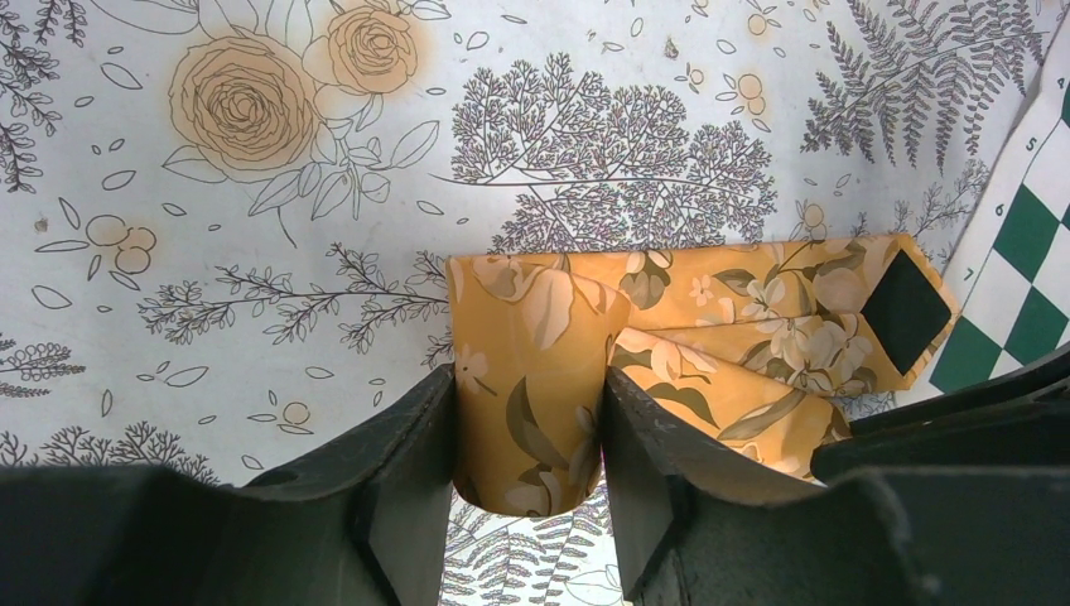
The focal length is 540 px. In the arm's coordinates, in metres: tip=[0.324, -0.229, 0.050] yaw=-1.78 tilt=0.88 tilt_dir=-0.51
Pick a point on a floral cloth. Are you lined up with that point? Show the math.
Floral cloth: at (729, 325)
Going straight down, the gripper lands at: (529, 376)
Error right in the picture ≈ 0.094 m
Error up in the picture ≈ 0.009 m
Picture right, in the arm's axes = (cos(yaw), sin(yaw)) = (cos(-1.78), sin(-1.78)) = (-0.208, -0.978)
Picture up, in the arm's axes = (-sin(yaw), cos(yaw)) = (0.978, -0.208)
Move = error right × picture right + error up × picture up = 0.094 × (-0.208, -0.978) + 0.009 × (0.978, -0.208) = (-0.011, -0.094) m
Goal = tip + move = (0.324, -0.229) + (-0.011, -0.094) = (0.313, -0.323) m
Length of the move = √((-0.011)² + (-0.094)²) = 0.095 m
Lined up (within 0.02 m)? 0.095 ≥ 0.02, so no
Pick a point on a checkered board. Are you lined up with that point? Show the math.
Checkered board: at (1008, 268)
Going straight down, the gripper lands at: (529, 376)
Error right in the picture ≈ 0.262 m
Error up in the picture ≈ 0.033 m
Picture right, in the arm's axes = (cos(yaw), sin(yaw)) = (cos(-1.78), sin(-1.78)) = (-0.208, -0.978)
Picture up, in the arm's axes = (-sin(yaw), cos(yaw)) = (0.978, -0.208)
Move = error right × picture right + error up × picture up = 0.262 × (-0.208, -0.978) + 0.033 × (0.978, -0.208) = (-0.022, -0.263) m
Goal = tip + move = (0.324, -0.229) + (-0.022, -0.263) = (0.302, -0.492) m
Length of the move = √((-0.022)² + (-0.263)²) = 0.264 m
Lined up (within 0.02 m)? 0.264 ≥ 0.02, so no
